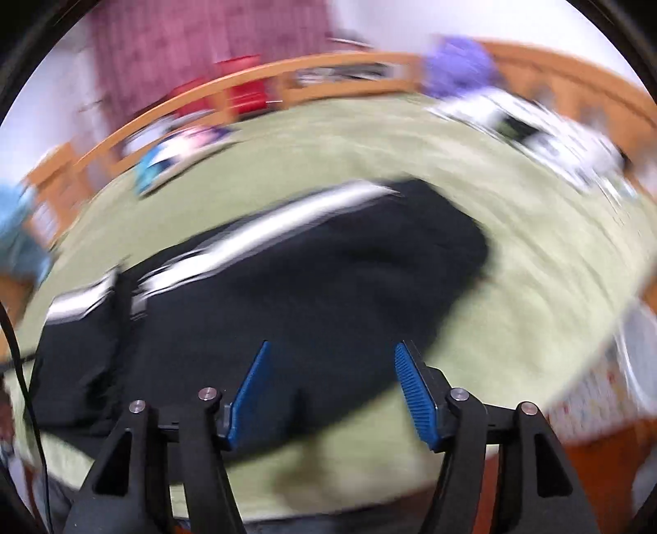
Operator: In three-dimensional space, how far apart are the spot at (292, 400) and the spot at (349, 76)?
Robot: I get 220.6 cm.
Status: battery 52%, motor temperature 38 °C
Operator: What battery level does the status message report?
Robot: The battery level is 52%.
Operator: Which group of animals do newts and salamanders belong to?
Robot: Amphibians
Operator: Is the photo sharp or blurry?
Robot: The photo is blurry, as if the camera was moving.
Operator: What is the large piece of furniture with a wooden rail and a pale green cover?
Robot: It is a bed.
Operator: What's the 3D distance the spot at (431, 379) to the pants at (308, 288)?
Robot: Around 13.6 cm, point to point.
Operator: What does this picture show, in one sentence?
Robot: A robot gripper with blue-padded fingers is positioned over a bed with a light green cover, where a dark garment with white stripes is lying.
